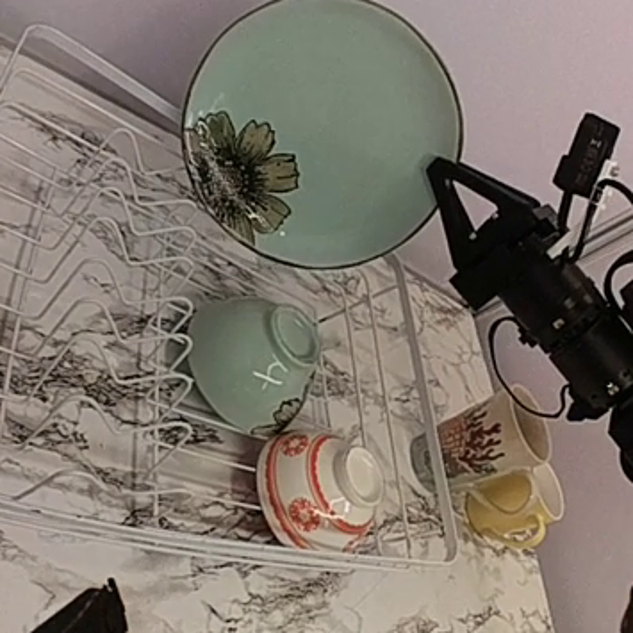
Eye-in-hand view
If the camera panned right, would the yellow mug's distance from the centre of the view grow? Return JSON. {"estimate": "no"}
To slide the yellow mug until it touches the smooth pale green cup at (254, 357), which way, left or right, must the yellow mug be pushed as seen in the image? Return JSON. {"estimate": "left"}
